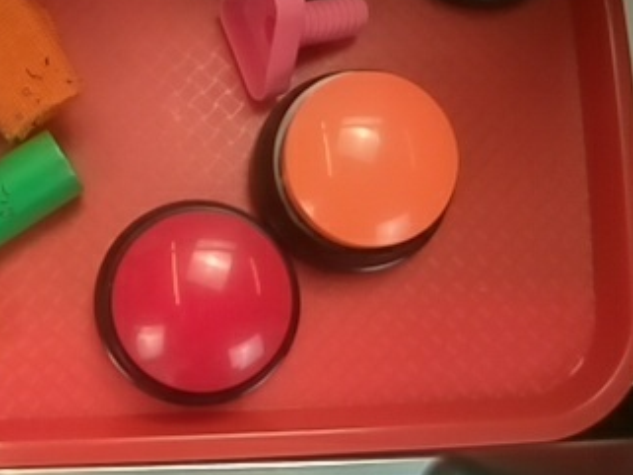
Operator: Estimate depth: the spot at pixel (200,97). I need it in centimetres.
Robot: 31.0cm.
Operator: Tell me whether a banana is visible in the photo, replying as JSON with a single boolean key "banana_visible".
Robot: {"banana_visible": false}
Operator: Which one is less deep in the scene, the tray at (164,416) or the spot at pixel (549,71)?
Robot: That would be the tray at (164,416).
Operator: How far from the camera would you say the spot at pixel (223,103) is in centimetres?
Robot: 31.3cm from the camera.
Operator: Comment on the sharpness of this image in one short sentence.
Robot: The image is slightly soft and grainy, though the main objects are still clear.
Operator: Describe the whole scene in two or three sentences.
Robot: A red tray with a raised rim holds two round, dome-topped buttons with dark bases, one red and one orange. A pink plastic screw lies near the top, and a green cylinder and an orange, fabric-like object are partly visible at the left edge.
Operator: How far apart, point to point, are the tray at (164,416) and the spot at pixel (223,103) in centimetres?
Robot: 14.8cm
